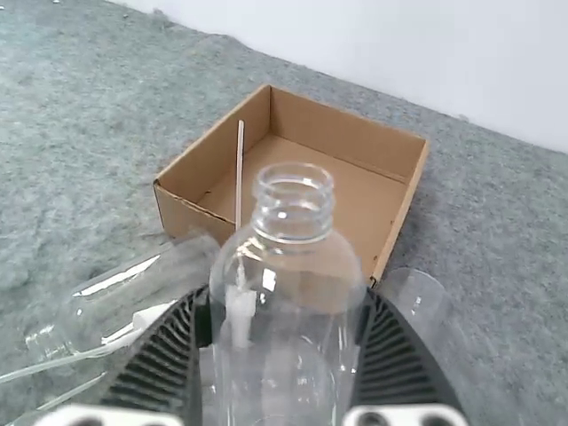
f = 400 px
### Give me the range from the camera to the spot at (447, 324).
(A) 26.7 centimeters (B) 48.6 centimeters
A

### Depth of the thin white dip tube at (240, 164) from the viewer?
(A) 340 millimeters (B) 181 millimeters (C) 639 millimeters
A

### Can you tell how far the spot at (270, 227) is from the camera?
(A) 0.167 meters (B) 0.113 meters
B

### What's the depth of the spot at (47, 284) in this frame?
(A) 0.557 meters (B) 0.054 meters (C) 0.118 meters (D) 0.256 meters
D

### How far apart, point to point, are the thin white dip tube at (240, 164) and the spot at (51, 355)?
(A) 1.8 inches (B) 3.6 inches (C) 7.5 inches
C

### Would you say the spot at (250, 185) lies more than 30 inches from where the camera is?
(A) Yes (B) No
B

